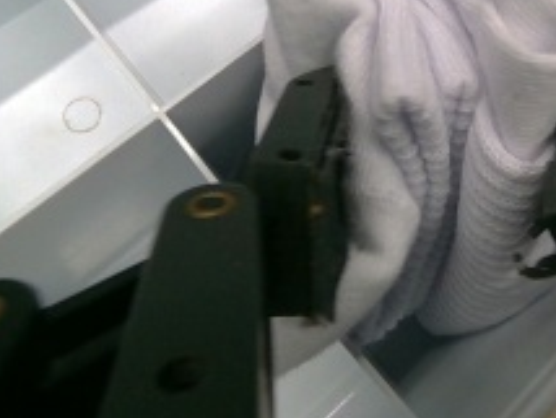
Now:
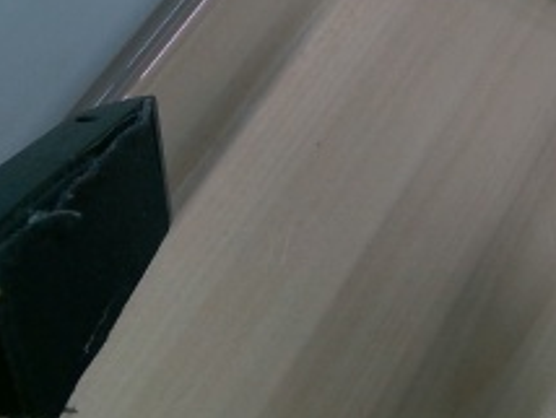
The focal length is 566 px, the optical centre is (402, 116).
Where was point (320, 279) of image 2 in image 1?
out of view
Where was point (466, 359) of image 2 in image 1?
out of view
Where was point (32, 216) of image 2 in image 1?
on the gripper
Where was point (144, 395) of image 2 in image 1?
out of view
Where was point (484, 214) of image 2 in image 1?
out of view
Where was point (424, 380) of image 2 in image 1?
out of view
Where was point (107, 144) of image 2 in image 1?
on the gripper
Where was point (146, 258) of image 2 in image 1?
on the gripper
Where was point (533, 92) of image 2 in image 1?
out of view
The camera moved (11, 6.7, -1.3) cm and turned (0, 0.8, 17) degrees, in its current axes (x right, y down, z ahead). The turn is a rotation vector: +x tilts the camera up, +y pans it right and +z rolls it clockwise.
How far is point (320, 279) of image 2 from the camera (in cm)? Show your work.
In image 1: out of view, so can't triangulate
Estimated depth ≈ 14.5 cm
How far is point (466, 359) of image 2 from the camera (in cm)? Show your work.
In image 1: out of view, so can't triangulate
Estimated depth ≈ 13.9 cm
